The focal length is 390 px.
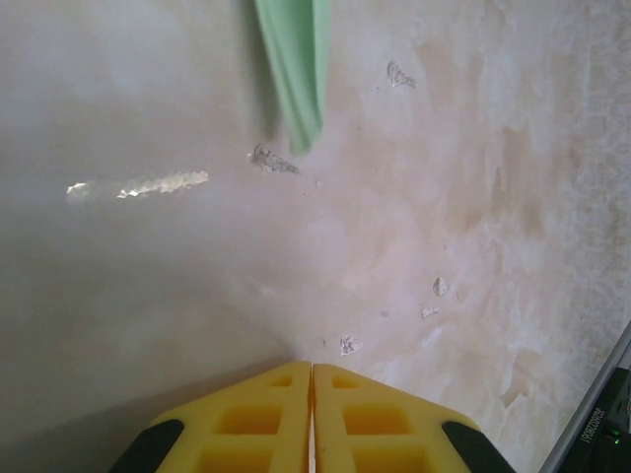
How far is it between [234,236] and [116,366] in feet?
0.106

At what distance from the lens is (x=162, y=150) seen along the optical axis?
70 millimetres

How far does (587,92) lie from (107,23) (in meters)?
0.266

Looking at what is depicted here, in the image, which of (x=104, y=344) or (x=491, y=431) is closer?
(x=104, y=344)

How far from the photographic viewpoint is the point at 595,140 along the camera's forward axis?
0.247 metres

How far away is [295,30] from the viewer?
82 millimetres

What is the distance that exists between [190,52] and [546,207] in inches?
7.64

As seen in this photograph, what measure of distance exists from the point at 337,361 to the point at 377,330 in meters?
0.017

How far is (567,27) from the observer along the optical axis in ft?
0.652

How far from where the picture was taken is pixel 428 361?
13.4cm

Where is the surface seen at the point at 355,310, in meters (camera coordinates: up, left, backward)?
(-0.020, -0.013, -0.107)

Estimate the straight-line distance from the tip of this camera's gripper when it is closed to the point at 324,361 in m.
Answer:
0.009

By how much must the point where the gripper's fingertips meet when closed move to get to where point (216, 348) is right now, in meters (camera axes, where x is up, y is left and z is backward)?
(0.012, 0.020, 0.013)

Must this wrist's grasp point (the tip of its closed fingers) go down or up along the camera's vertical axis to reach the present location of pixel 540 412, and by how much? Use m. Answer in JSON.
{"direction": "down", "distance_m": 0.064}

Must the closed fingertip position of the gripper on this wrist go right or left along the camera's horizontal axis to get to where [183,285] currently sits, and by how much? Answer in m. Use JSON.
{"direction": "left", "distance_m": 0.025}

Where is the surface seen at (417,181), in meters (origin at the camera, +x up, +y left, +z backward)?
(0.018, -0.034, -0.122)

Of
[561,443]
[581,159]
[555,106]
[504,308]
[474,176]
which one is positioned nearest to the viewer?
[474,176]

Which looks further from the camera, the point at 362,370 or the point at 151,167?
the point at 362,370

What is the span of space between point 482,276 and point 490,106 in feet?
0.220

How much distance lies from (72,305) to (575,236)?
0.266m

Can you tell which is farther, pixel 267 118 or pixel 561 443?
pixel 561 443

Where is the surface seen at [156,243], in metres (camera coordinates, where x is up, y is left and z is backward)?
(-0.001, 0.028, -0.070)

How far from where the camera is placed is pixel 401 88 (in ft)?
0.372

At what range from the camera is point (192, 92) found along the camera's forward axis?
0.073m

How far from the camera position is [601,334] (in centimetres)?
29.9

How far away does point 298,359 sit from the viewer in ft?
0.312

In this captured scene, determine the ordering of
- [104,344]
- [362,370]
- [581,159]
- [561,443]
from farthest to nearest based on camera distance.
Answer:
[561,443], [581,159], [362,370], [104,344]
